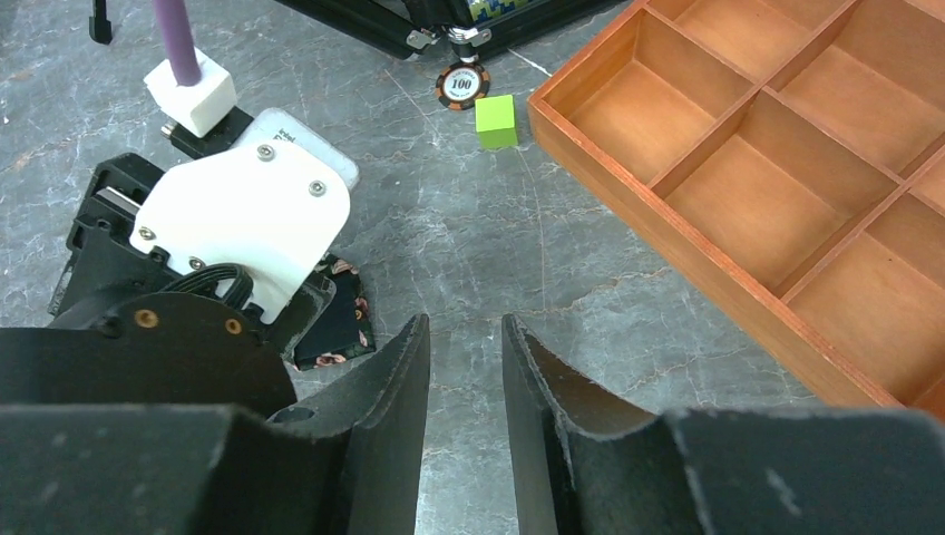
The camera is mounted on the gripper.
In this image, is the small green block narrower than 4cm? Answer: yep
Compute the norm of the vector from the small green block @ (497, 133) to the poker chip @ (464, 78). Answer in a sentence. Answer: The small green block @ (497, 133) and the poker chip @ (464, 78) are 6.4cm apart.
